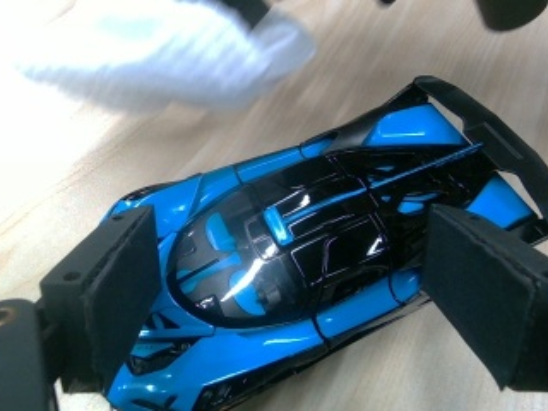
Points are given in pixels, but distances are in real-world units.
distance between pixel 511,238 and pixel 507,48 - 18.4 centimeters.
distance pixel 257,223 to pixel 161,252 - 2.9 centimeters.
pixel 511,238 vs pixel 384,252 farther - Pixel 384,252.
